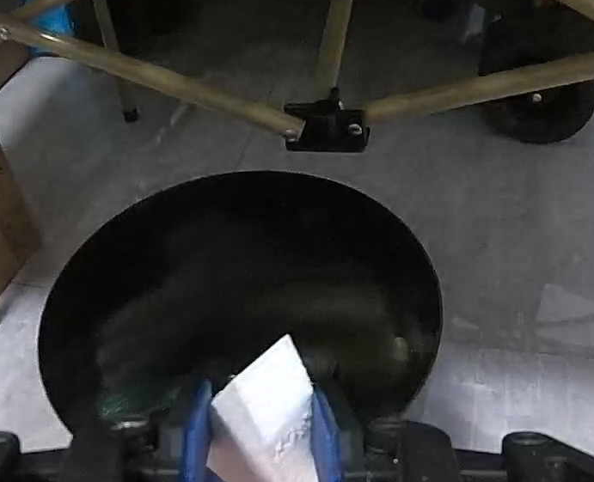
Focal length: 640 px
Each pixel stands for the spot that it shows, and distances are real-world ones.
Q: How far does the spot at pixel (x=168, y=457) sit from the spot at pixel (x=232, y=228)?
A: 0.327 metres
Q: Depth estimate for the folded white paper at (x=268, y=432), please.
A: 0.122 metres
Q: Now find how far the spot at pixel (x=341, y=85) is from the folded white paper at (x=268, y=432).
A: 0.872 metres
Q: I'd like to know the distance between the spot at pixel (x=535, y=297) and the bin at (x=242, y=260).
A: 0.360 metres
